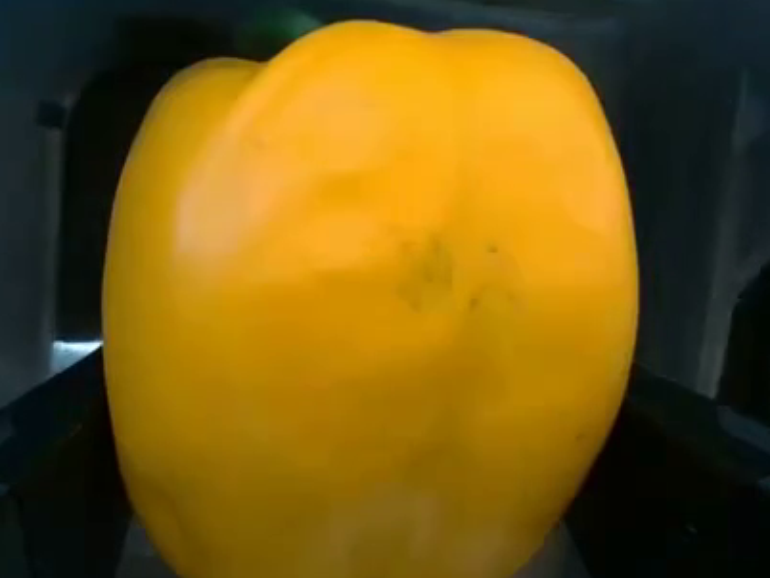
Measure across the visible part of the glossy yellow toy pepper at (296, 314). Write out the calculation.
Real span ≈ 6.6 cm
Opposite edges: (104, 322), (634, 300)
Apparent span = sqrt((634 - 104)^2 + (322 - 300)^2) = 530 px
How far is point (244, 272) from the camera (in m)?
0.07
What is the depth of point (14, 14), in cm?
11.7
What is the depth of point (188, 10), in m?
0.12
